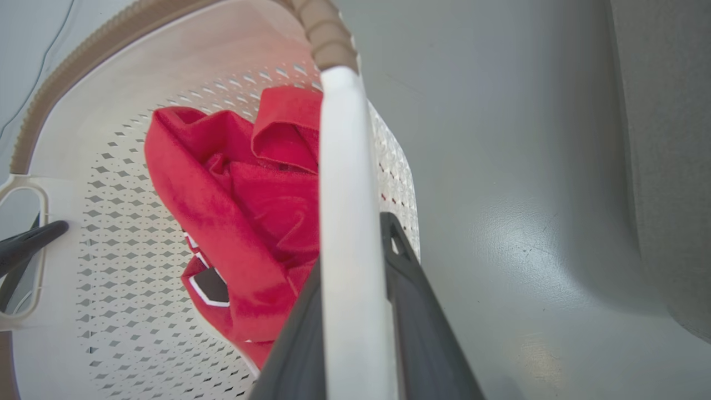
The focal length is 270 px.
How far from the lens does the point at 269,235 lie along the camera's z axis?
13.4cm

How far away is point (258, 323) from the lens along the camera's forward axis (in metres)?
0.132

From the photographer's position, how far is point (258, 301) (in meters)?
0.128

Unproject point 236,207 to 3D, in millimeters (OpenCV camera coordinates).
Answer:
(-58, 4, 131)

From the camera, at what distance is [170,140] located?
0.452ft

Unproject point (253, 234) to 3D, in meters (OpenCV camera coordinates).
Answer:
(-0.048, 0.017, 0.128)

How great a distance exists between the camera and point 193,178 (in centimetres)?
13.4

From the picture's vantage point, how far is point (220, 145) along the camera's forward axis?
152 millimetres

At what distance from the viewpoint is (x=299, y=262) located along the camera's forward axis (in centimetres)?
13.4

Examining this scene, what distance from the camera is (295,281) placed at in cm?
12.6

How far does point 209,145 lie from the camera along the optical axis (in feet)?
0.486

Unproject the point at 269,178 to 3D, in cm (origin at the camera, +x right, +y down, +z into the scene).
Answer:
(-4.4, -1.1, 13.8)
